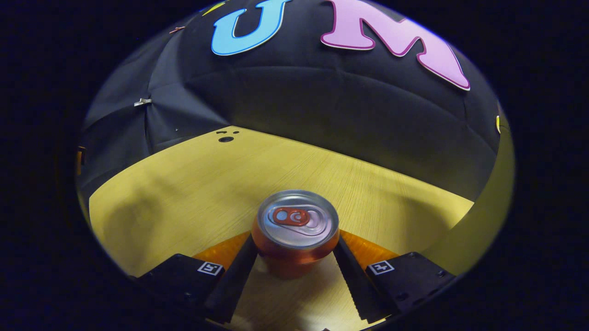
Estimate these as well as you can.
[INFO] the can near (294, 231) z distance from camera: 8.3 cm
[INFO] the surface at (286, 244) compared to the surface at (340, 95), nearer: The surface at (286, 244)
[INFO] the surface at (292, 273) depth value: 10.7 cm
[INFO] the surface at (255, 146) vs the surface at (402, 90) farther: The surface at (255, 146)
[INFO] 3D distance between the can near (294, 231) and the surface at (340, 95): 34.5 cm
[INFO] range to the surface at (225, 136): 50.2 cm
